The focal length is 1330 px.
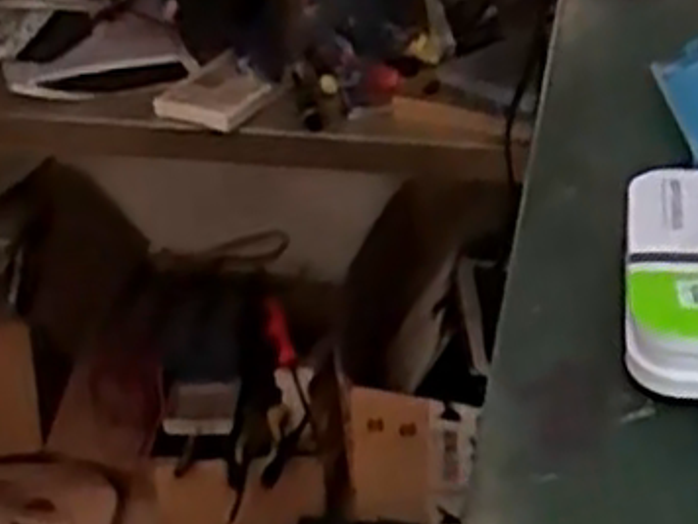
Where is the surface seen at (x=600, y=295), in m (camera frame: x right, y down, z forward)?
(0.080, 0.011, 0.414)

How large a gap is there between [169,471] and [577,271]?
98.6 cm

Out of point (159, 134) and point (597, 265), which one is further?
point (159, 134)

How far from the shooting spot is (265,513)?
1333 mm

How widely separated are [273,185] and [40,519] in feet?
1.51

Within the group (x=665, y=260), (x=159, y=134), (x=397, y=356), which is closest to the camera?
(x=665, y=260)

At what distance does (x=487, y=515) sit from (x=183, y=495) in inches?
41.12

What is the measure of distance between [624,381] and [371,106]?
0.62 m

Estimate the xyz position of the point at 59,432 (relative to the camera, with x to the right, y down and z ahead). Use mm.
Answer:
(-295, 177, 1386)

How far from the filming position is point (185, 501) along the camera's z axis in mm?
1352

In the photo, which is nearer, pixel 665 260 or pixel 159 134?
pixel 665 260

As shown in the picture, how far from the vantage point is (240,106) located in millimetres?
1002

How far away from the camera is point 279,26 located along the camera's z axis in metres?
1.11

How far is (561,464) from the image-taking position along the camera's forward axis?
0.36 meters

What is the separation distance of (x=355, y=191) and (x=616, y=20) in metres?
0.94

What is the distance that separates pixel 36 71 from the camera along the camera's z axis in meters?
1.07

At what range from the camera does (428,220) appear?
132.6 cm

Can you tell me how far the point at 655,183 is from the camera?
438 mm

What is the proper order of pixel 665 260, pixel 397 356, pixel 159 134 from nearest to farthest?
pixel 665 260, pixel 159 134, pixel 397 356

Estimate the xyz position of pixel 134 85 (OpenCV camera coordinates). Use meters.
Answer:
(-0.164, -0.135, 1.061)

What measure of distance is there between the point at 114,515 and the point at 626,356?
1073 mm

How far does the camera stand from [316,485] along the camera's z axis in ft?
4.35
